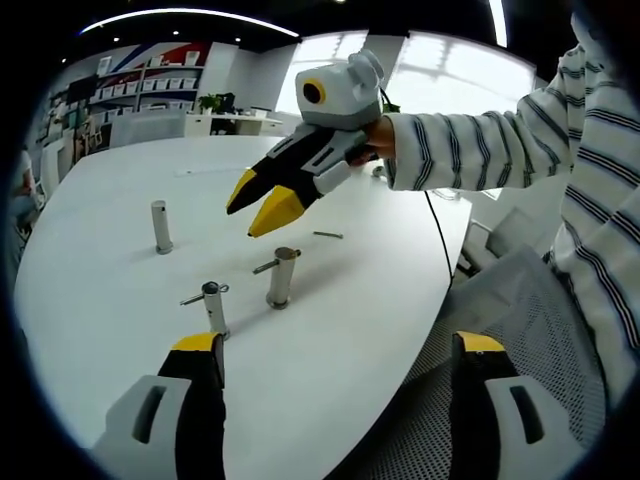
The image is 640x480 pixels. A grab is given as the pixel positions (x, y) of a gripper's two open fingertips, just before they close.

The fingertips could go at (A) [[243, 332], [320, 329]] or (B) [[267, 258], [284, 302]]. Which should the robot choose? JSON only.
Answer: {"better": "B", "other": "misses"}

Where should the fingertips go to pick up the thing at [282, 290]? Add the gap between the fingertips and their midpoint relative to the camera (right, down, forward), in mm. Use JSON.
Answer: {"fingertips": [[242, 278], [305, 280]], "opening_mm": 61, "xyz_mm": [-55, 33, 192]}

